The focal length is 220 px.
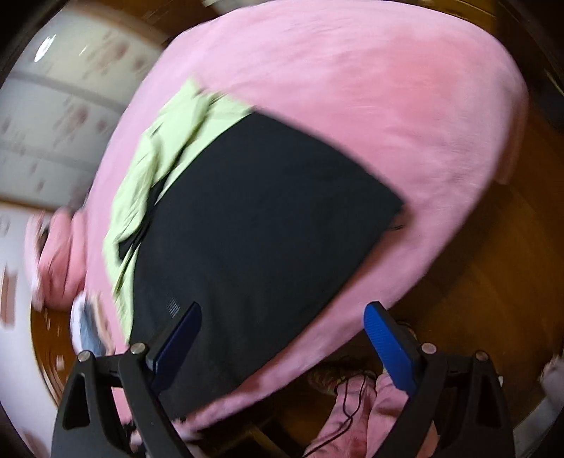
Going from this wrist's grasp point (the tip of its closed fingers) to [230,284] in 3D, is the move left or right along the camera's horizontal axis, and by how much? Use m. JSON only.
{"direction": "left", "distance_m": 0.050}

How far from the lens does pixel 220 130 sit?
24.9 cm

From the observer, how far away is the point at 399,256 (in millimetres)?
146

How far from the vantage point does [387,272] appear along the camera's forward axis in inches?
5.87

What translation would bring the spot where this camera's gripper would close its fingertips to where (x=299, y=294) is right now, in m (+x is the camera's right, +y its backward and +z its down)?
(0.013, -0.037, 0.006)

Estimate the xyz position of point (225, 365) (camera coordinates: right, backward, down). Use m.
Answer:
(-0.058, -0.192, 0.131)

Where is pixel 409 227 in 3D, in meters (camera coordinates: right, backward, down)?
(0.099, -0.145, -0.009)

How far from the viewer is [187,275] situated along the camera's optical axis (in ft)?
0.753

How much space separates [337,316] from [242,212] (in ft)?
0.412

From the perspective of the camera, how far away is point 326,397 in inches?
23.48

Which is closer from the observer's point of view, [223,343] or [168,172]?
[223,343]

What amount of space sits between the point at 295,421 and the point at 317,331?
79.7 cm

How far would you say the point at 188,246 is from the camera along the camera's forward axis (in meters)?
0.234

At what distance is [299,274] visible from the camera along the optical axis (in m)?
0.167

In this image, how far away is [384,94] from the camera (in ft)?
0.489

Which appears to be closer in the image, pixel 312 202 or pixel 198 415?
pixel 312 202

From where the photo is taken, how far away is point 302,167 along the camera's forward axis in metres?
0.182

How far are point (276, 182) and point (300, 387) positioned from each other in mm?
752

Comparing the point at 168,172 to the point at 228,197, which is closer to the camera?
the point at 228,197

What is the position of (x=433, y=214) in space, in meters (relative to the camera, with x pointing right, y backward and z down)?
(0.120, -0.139, -0.020)

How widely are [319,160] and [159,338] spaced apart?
0.568ft

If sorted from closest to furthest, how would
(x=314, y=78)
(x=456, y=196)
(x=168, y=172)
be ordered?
(x=456, y=196) → (x=314, y=78) → (x=168, y=172)

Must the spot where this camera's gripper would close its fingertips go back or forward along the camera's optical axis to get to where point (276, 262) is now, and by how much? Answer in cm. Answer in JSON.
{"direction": "forward", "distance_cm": 4.6}

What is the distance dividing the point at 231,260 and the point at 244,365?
0.107m

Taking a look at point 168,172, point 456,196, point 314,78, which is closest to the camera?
point 456,196

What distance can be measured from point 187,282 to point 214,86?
0.309 metres

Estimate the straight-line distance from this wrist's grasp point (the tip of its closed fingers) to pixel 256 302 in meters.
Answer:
0.059
